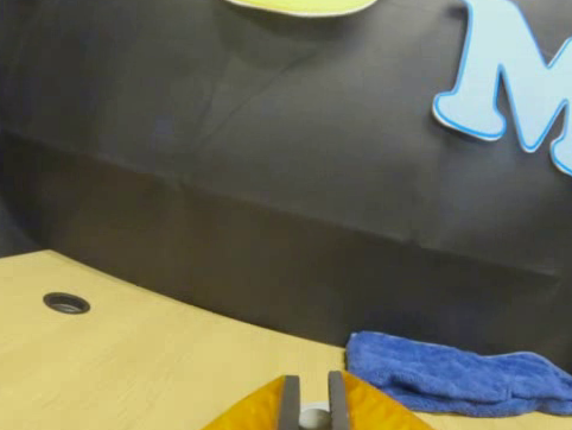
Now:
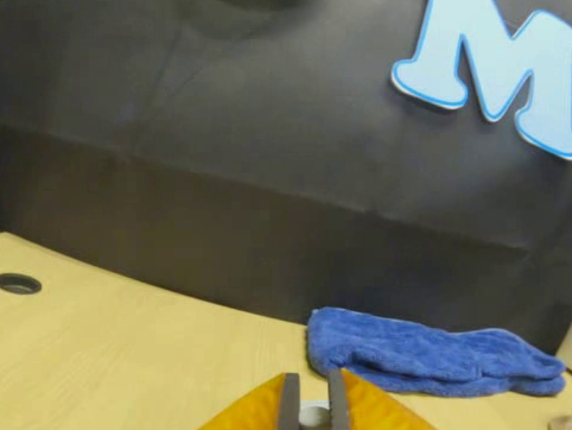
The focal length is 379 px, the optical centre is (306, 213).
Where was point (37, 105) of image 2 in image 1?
[84, 127]
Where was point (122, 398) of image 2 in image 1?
[177, 418]
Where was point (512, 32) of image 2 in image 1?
[547, 61]
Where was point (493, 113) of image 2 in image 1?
[529, 144]
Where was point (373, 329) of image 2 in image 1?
[409, 353]
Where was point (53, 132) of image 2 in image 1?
[101, 155]
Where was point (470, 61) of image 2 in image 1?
[508, 92]
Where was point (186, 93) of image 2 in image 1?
[234, 121]
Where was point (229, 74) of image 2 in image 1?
[276, 103]
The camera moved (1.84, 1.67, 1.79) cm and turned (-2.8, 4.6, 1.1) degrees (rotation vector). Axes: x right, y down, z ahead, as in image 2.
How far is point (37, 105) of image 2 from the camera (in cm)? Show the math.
Match in image 1: (84, 127)
Lens distortion: too large to triangulate
Estimated depth ≈ 41.8 cm
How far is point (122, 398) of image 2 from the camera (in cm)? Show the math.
Match in image 1: (177, 418)
Lens distortion: too large to triangulate
Estimated depth ≈ 22.0 cm
